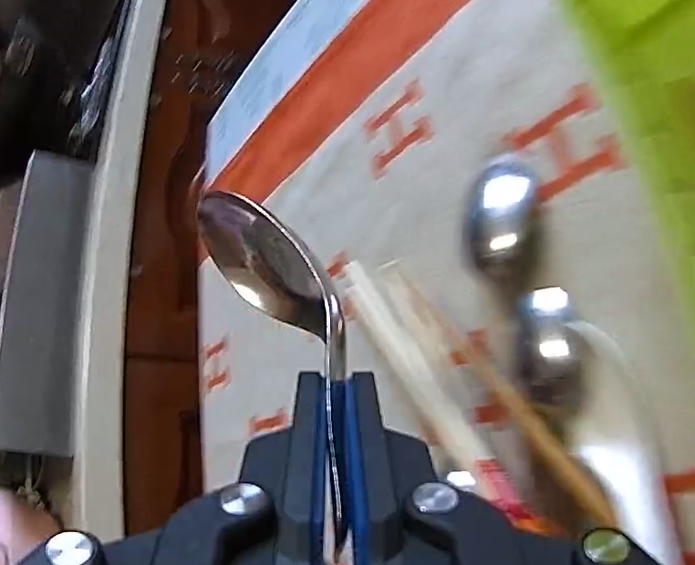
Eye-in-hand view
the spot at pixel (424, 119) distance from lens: 11 inches
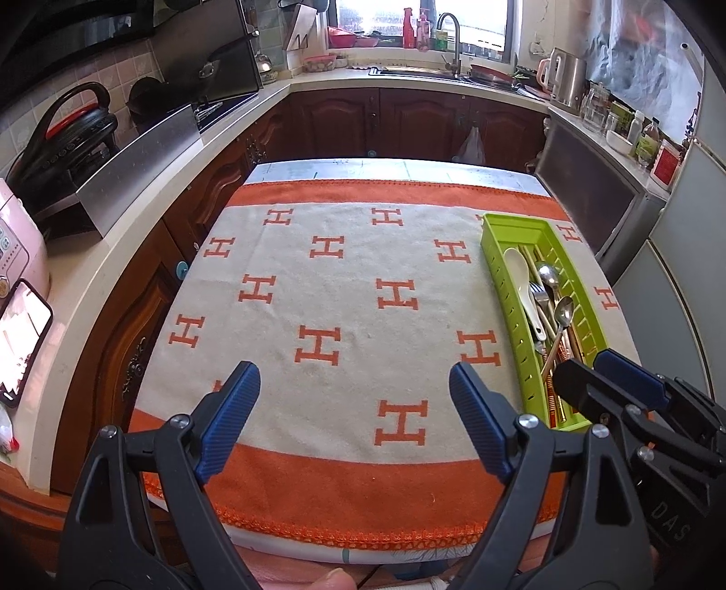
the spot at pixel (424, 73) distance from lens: 40 inches
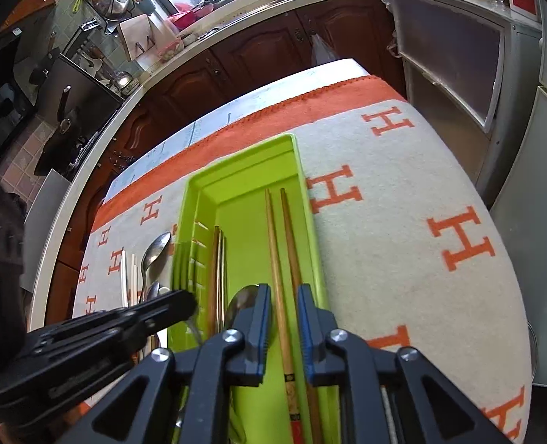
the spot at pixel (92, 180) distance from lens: 22 inches
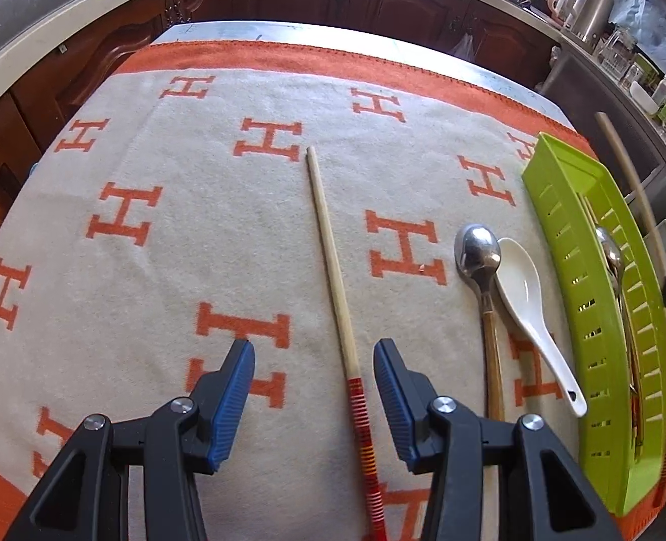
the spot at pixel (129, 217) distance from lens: 6 inches
